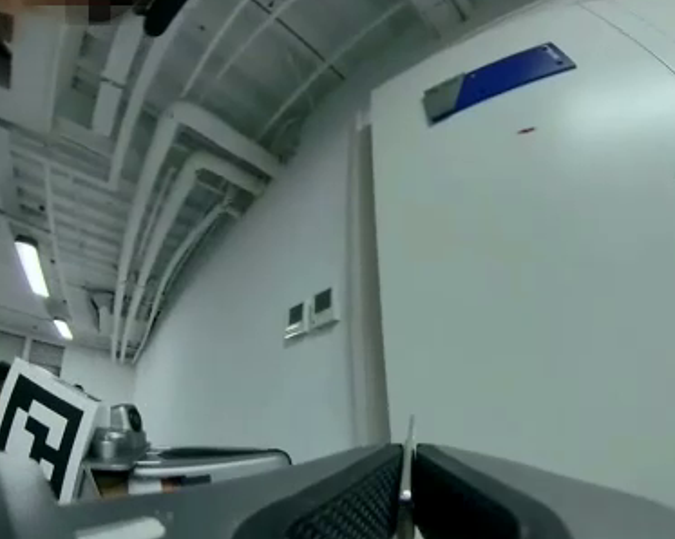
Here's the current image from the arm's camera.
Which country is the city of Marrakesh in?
Marrakesh is in Morocco.

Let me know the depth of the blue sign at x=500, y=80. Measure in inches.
roughly 15.6 inches

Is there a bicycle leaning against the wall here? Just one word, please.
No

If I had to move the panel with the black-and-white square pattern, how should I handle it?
Hold it by its edges so the printed pattern stays clean and unbent.

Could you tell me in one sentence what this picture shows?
It's a tilted, wide-angle view from a gripper of an indoor room with pale walls, exposed white pipes along the ceiling, a blue and grey plate on a white surface, and a black-and-white marker at the lower left.

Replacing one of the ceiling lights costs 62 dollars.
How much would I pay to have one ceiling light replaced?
It would cost you 62 dollars.

